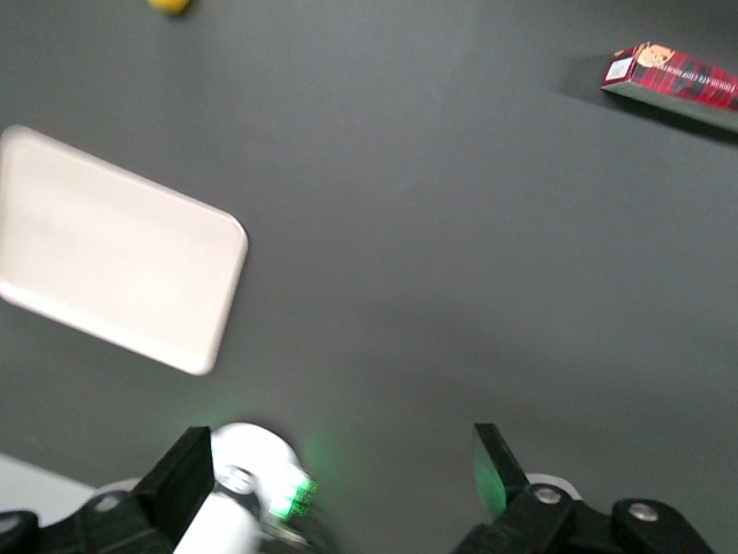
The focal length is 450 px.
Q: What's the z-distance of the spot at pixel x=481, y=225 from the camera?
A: 22.9in
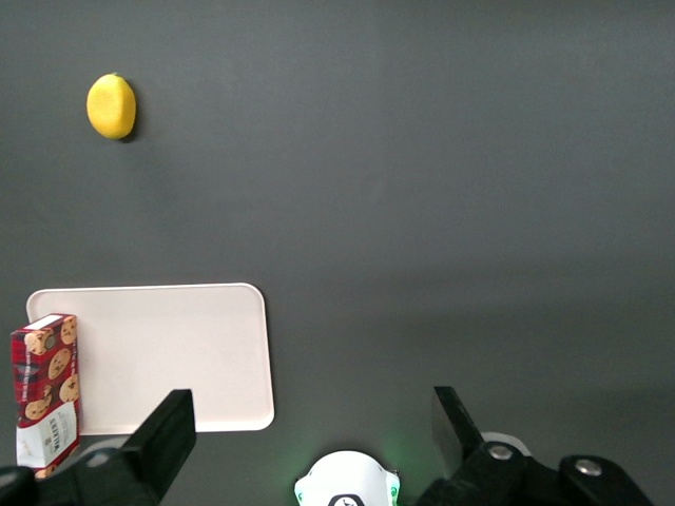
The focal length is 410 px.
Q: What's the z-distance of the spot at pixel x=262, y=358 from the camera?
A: 25.3in
